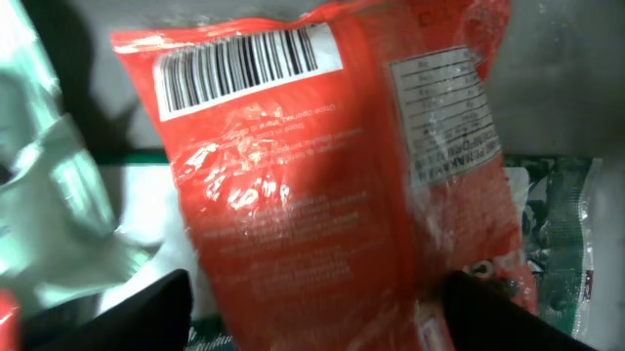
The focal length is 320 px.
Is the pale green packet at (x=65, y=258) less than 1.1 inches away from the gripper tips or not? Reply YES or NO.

NO.

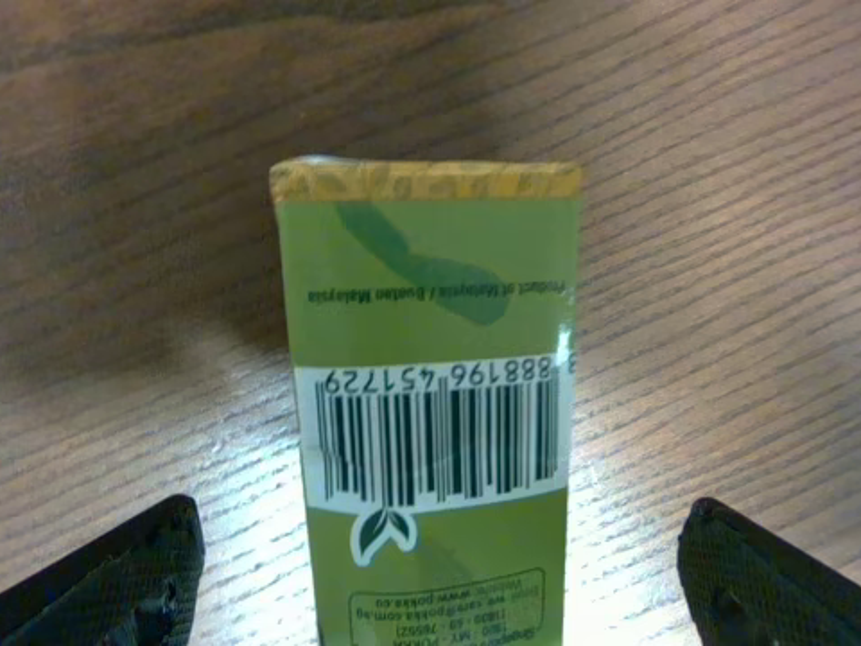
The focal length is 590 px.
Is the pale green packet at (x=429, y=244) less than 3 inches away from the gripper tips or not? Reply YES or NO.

YES.

